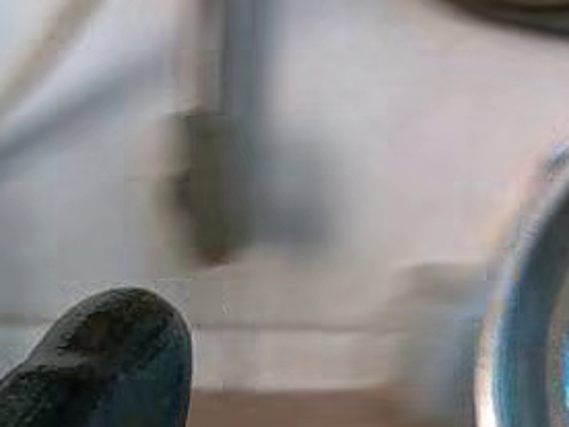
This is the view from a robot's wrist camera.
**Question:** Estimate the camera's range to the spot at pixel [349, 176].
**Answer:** About 449mm.

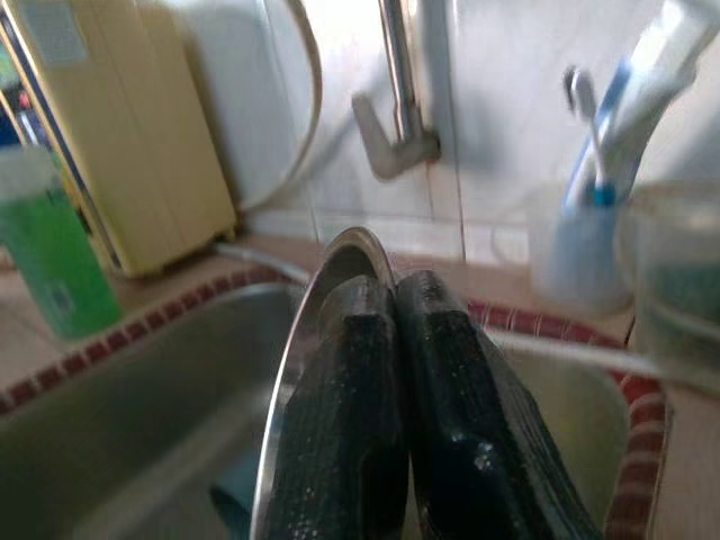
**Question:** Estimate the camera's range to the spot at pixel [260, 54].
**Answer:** About 475mm.

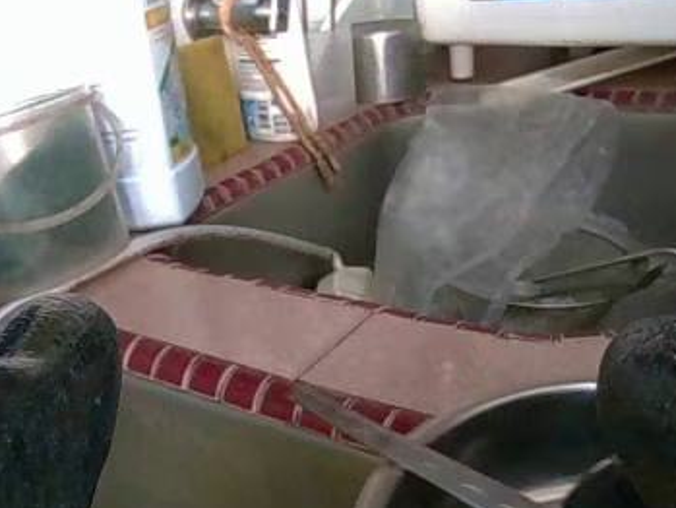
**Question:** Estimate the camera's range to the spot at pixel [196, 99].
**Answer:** About 594mm.

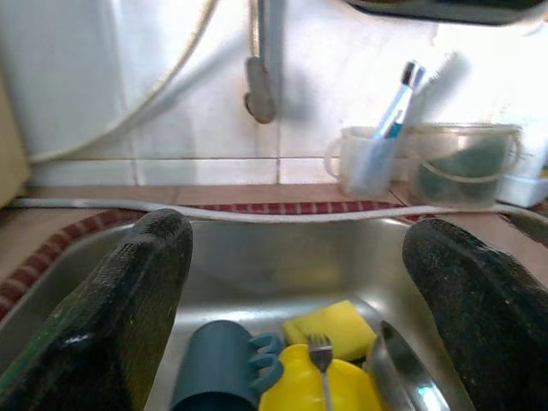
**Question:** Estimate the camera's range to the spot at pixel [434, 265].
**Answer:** About 89mm.

